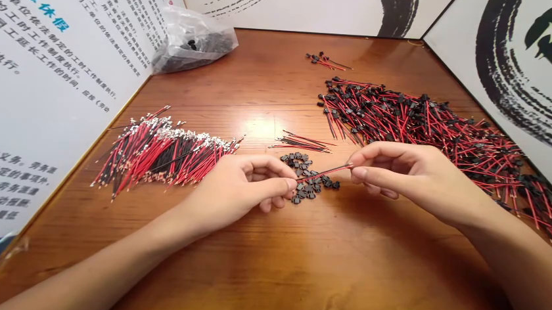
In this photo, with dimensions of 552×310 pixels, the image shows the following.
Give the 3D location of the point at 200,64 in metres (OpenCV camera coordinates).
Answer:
(-0.152, -0.241, 0.389)

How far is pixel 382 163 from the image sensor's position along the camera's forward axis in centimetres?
23.7

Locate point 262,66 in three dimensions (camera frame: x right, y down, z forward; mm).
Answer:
(-29, -248, 410)

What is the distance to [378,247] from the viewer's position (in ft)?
0.859

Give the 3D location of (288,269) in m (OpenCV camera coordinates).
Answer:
(0.013, 0.151, 0.248)

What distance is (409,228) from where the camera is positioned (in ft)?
0.897

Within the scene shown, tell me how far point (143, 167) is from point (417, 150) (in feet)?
1.007

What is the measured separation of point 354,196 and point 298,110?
189mm

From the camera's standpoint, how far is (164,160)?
0.275 metres

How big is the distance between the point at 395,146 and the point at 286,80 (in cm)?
27.7

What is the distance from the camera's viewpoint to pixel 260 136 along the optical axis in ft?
1.054

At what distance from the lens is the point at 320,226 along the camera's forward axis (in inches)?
10.50

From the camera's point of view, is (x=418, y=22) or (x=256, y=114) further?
(x=418, y=22)

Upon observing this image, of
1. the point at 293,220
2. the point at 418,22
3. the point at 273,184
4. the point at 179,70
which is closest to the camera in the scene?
the point at 273,184

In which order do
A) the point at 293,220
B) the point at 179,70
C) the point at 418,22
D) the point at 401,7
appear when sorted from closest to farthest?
the point at 293,220, the point at 179,70, the point at 401,7, the point at 418,22

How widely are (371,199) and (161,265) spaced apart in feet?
0.835

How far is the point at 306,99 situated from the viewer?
1.196ft

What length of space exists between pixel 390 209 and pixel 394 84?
0.309 metres

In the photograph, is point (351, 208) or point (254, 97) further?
point (254, 97)

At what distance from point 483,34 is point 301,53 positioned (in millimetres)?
342

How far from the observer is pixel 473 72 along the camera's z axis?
393 millimetres

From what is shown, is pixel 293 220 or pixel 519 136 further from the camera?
pixel 519 136

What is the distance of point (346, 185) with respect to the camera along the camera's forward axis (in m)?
0.290
